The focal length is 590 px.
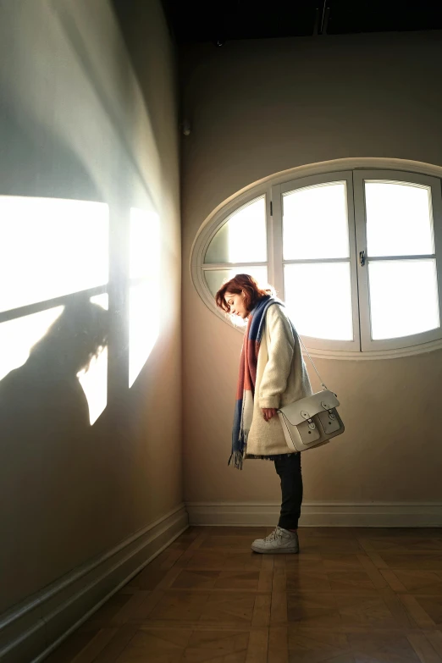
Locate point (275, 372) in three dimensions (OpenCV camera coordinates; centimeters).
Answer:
(26, 19, 279)

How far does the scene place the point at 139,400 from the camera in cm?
271

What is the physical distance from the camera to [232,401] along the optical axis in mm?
3637

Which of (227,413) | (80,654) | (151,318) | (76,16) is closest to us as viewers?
(80,654)

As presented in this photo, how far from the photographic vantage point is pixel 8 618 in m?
1.43

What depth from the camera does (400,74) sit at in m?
3.83

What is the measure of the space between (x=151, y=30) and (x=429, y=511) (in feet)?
10.2

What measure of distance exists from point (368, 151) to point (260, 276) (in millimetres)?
1045

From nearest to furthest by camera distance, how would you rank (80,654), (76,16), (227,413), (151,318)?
(80,654) < (76,16) < (151,318) < (227,413)

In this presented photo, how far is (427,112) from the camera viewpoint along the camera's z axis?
3.77 metres

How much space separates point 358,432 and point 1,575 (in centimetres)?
252

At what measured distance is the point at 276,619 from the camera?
5.87 feet

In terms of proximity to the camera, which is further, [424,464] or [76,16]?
[424,464]

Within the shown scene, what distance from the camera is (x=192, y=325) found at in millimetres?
3756

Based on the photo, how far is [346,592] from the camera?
2.07 meters

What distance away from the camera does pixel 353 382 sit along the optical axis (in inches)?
141

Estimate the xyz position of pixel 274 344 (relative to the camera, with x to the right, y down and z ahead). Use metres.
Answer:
(0.26, 0.06, 2.84)

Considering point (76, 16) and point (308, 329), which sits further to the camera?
point (308, 329)

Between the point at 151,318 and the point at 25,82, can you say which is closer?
the point at 25,82

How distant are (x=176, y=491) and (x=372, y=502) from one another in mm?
1149

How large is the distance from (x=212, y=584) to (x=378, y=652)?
81 centimetres

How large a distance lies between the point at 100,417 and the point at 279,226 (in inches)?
82.4

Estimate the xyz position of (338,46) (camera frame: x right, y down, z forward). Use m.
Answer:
(0.77, -1.87, 3.90)
